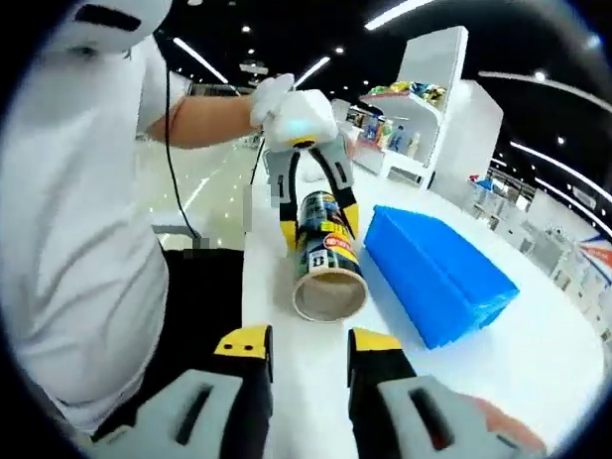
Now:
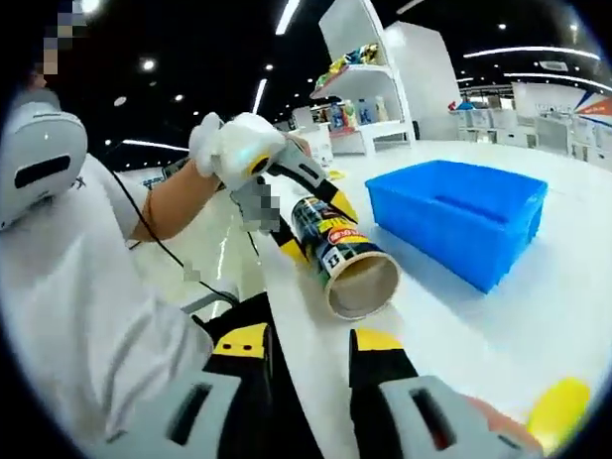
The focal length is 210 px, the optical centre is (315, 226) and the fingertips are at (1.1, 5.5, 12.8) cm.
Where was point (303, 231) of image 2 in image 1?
[306, 219]
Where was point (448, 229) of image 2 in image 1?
[425, 283]
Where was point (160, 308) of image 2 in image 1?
[137, 219]
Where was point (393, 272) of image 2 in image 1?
[361, 297]
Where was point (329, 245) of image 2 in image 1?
[322, 246]
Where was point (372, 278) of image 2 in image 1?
[341, 293]
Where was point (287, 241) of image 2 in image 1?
[288, 219]
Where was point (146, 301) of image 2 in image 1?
[128, 205]
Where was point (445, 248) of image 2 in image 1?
[413, 296]
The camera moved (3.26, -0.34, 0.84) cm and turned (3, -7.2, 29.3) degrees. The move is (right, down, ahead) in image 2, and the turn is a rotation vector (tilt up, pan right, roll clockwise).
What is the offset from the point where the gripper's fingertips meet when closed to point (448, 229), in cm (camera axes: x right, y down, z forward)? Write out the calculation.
Match in image 1: (425, 283)
Lens distortion: large, but it mostly cancels out here
Corrected for the turn = (425, 283) rotated by (-3, 7.2, -29.3) degrees = (480, 225)
Disparity in x = 480 - 448 = 32 px
Pixels from centre = 480 - 315 = 165 px
Depth = (focal length · move right - pixels from centre · move ahead) / disparity = (210 · 3.26 - 165 · 0.84) / 32 = (684.6 - 138.6) / 32 = 546 / 32 = 17.1 cm
Right of the camera ≈ 12.7 cm
Down from the camera ≈ 0.3 cm
Offset = (right, down, depth) - fingertips = (12.7, 0.3, 17.1) - (1.1, 5.5, 12.8) = (11.6, -5.2, 4.3) cm
Between the fingers? no
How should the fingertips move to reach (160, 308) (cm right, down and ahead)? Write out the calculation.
Match in image 1: (137, 219)
Lens distortion: too large to triangulate
Estimated depth ≈ 19.7 cm
Right of the camera ≈ -19.8 cm
Down from the camera ≈ 10.5 cm
Offset = (right, down, depth) - fingertips = (-19.8, 10.5, 19.7) - (1.1, 5.5, 12.8) = (-20.9, 5.0, 6.9) cm
Between the fingers? no
